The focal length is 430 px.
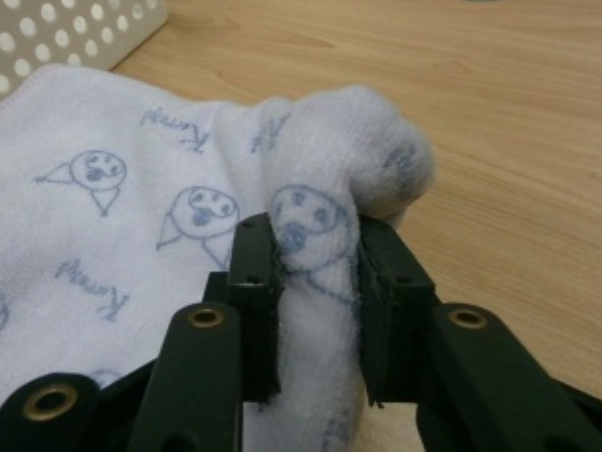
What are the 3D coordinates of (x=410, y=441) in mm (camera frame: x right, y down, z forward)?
(35, 69, 142)

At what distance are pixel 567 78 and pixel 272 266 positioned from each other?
23.1 centimetres

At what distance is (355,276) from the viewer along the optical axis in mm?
91

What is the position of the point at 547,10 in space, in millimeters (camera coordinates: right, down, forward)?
(153, -134, 275)

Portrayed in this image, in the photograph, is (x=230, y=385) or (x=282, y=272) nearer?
(x=230, y=385)

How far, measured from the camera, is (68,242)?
0.117 m

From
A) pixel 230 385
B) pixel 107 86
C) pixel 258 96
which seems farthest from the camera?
pixel 258 96

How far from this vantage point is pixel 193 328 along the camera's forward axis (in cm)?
6.6

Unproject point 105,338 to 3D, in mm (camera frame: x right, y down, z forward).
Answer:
(-46, 26, 99)

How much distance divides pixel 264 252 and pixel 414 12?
26.3cm

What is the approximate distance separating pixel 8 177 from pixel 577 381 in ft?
0.643

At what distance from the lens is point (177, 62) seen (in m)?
0.278

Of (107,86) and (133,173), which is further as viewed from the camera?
(107,86)

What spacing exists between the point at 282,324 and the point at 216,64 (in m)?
0.228

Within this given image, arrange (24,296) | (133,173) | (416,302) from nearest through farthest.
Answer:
(416,302), (24,296), (133,173)

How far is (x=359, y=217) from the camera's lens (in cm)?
10.5

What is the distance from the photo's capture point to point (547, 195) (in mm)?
194

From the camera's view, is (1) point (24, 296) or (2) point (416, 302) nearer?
(2) point (416, 302)

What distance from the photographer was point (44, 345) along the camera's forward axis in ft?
0.319

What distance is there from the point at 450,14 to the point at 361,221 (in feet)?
0.782

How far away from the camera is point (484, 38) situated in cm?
26.4

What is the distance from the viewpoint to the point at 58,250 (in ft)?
0.375

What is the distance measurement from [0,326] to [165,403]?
0.241 ft
